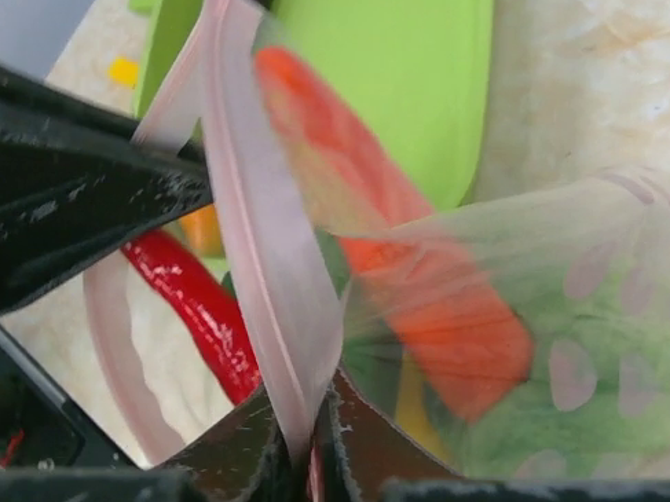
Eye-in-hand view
How far back from the lens is pixel <571, 212>?
Answer: ~38.8 cm
depth of pixel <52, 304> relative to pixel <352, 105>, how much more
Answer: ~8.0 cm
Which is at less depth: pixel <562, 6> or pixel <626, 436>?
Answer: pixel <626, 436>
Given 28 cm, is pixel <434, 30> nearer the camera than that? True or false?
Answer: false
How long would a straight line from pixel <626, 436> to pixel <562, 6> be?
Answer: ~30.4 cm
How far away does pixel <226, 440> sit from the point where this was shot?
Answer: ~8.7 cm
